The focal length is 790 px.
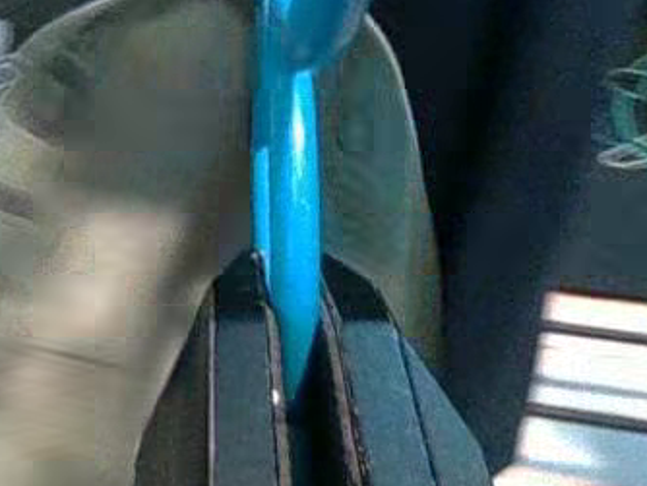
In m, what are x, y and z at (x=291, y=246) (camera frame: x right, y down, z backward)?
(-0.004, 0.000, -0.086)

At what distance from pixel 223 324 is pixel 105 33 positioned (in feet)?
0.242

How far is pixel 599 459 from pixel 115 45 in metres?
0.911

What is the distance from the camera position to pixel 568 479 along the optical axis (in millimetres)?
919

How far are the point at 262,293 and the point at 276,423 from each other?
0.017 metres

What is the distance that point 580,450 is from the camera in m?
0.940

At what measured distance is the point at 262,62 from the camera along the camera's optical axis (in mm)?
96

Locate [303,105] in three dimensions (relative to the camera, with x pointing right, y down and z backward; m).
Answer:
(-0.003, -0.016, -0.093)

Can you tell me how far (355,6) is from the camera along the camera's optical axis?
83 millimetres

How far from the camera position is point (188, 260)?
5.58 inches

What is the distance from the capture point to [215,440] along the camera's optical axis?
70mm

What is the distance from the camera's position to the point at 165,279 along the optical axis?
142 millimetres

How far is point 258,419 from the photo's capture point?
7.2cm

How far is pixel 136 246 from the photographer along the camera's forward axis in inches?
5.62

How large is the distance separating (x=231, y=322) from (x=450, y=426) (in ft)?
0.076

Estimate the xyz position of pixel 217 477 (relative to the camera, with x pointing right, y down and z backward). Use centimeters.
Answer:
(-0.9, 2.0, -6.7)

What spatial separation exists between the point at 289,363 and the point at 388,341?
1.1 centimetres
